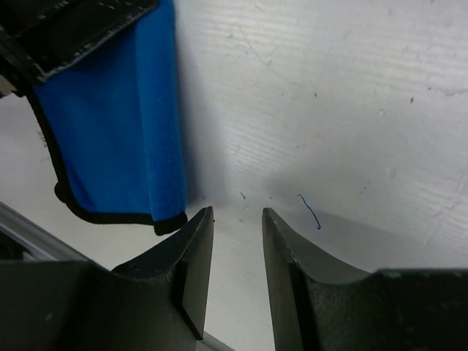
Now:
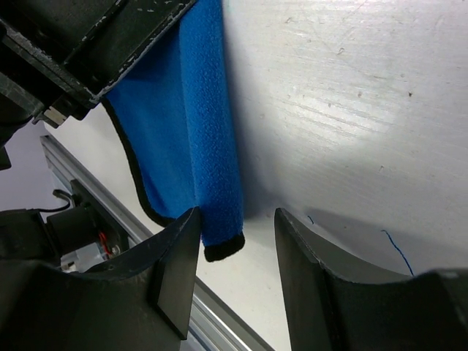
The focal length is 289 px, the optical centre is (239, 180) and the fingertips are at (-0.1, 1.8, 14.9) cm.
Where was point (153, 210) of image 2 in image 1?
[78, 205]
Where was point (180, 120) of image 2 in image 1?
[126, 112]
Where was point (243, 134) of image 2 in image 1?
[187, 125]
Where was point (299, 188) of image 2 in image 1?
[235, 168]
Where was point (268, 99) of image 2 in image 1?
[210, 97]
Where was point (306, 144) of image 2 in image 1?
[240, 132]
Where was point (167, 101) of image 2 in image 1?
[110, 93]
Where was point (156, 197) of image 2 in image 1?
[82, 191]
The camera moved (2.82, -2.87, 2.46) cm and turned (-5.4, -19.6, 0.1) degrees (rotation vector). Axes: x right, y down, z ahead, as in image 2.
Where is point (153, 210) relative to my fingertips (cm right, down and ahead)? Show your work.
Same point in image 1: (78, 205)
Lens distortion: small
Corrected for the turn = (78, 205) rotated by (5.4, 19.6, -0.1) degrees = (191, 176)
Disparity in x = 191 - 153 = 38 px
Pixels from centre = 191 - 239 = -48 px
Depth = (focal length × move right - pixels from centre × move ahead) / disparity = (289 × 2.82 - (-48) × 2.46) / 38 = (814.98 - (-118.08)) / 38 = 933.06 / 38 = 24.6 cm
Right of the camera = (x - centre x) × depth / focal length = (153 - 239) × 24.6 / 289 = -7.3 cm
Down from the camera = (y - centre y) × depth / focal length = (210 - 180) × 24.6 / 289 = 2.6 cm
From the fingertips = (right, down, depth) - fingertips = (-7.3, 2.6, 24.6) - (-0.1, 1.8, 14.9) = (-7.2, 0.8, 9.7) cm
Would closing now pinch that exact spot? no
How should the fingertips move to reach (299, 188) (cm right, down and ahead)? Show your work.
Same point in image 1: (235, 168)
Lens distortion: small
Corrected for the turn = (235, 168) rotated by (5.4, 19.6, -0.1) degrees = (338, 139)
Disparity in y = 139 - 188 = -49 px
Pixels from centre = 139 - 180 = -41 px
Depth = (focal length × move down - pixels from centre × move ahead) / disparity = (289 × (-2.87) - (-41) × 2.46) / (-49) = (-829.43 - (-100.86)) / (-49) = -728.57 / (-49) = 14.9 cm
Right of the camera = (x - centre x) × depth / focal length = (299 - 239) × 14.9 / 289 = 3.1 cm
Down from the camera = (y - centre y) × depth / focal length = (188 - 180) × 14.9 / 289 = 0.4 cm
From the fingertips = (right, down, depth) - fingertips = (3.1, 0.4, 14.9) - (-0.1, 1.8, 14.9) = (3.2, -1.4, 0.0) cm
Would closing now pinch that exact spot? maybe
